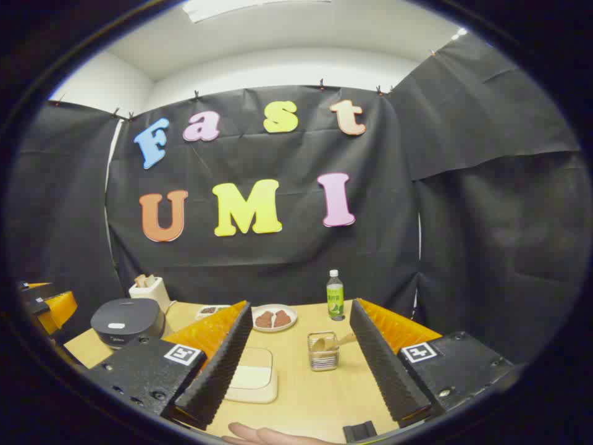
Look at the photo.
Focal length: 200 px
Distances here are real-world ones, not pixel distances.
Measured point to point, point [314, 232] and point [156, 316] are 81.1cm apart.
The z-distance from the camera to point [448, 190] is 73.8cm.
Point [448, 190] and point [187, 207] are 135.5cm apart.
Point [434, 238] sits 85.8cm from the camera.
The photo places point [156, 316] at a depth of 37.4cm.
Point [420, 205] and point [281, 236] are 79.8cm apart.
